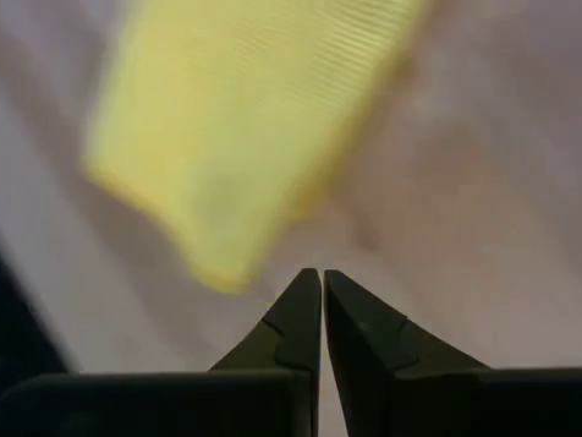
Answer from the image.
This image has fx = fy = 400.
Checking the spot at (468, 116) against the spot at (438, 420), the farther from the camera turns out to be the spot at (468, 116).
Checking the spot at (334, 324) against the spot at (399, 105), the farther from the camera turns out to be the spot at (399, 105).
Checking the spot at (552, 123) against the spot at (121, 197), the farther from the camera turns out to be the spot at (121, 197).
